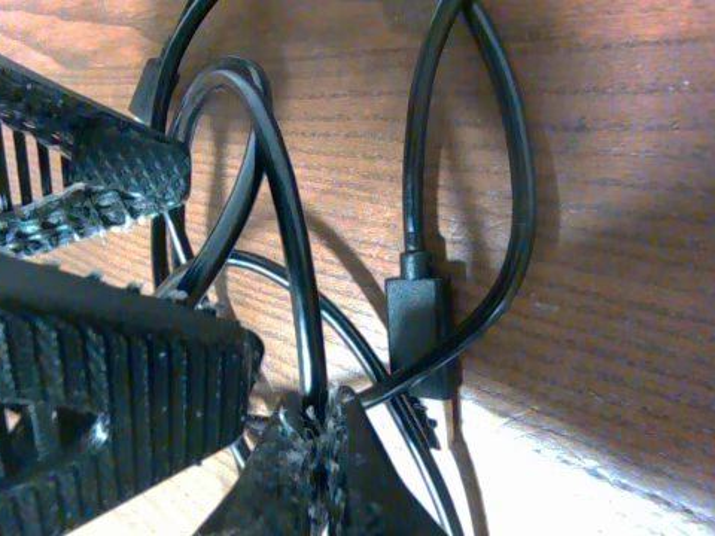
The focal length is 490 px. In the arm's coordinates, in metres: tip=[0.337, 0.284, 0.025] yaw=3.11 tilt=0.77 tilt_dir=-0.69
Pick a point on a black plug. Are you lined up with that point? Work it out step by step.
Black plug: at (419, 311)
Where the gripper would land, going straight down: (384, 408)
Gap right in the image ~ 0.013 m
Gap up in the image ~ 0.024 m
Image right, in the arm's axes = (cos(yaw), sin(yaw)) = (cos(3.11), sin(3.11)) = (-1.000, 0.032)
Image up, in the arm's axes = (-sin(yaw), cos(yaw)) = (-0.032, -1.000)
Move = gap right * image right + gap up * image up = 0.013 * (-1.000, 0.032) + 0.024 * (-0.032, -1.000) = (-0.014, -0.024) m
New position = tip + move = (0.337, 0.284) + (-0.014, -0.024) = (0.323, 0.260) m
Length of the move = sqrt((-0.014)**2 + (-0.024)**2) = 0.028 m
Lined up (within 0.02 m)? 0.028 >= 0.02, so no
